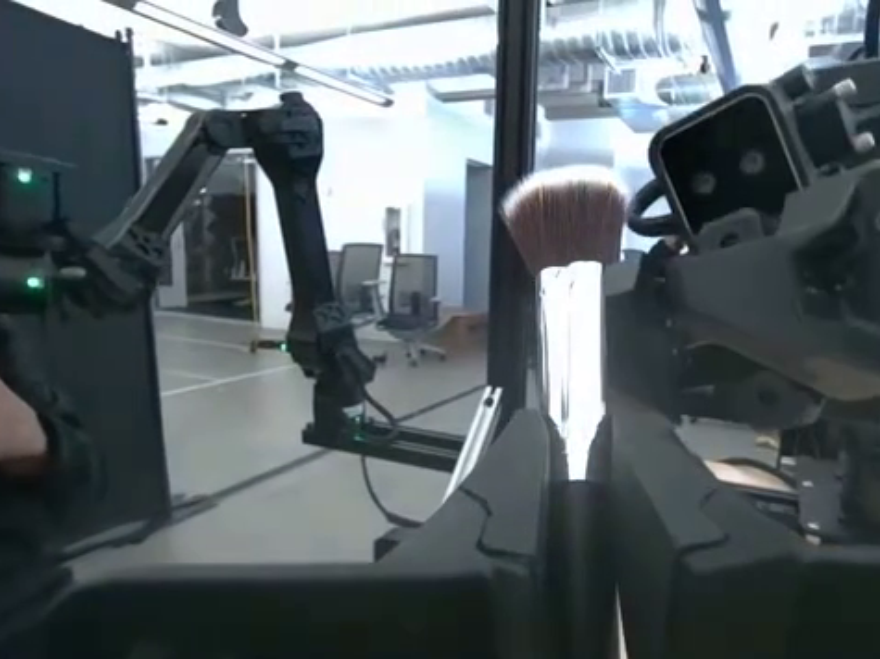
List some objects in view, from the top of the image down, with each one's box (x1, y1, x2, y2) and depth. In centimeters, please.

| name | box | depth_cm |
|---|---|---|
| office chair | [335, 242, 383, 326] | 465.0 |
| office chair | [378, 254, 446, 367] | 460.4 |

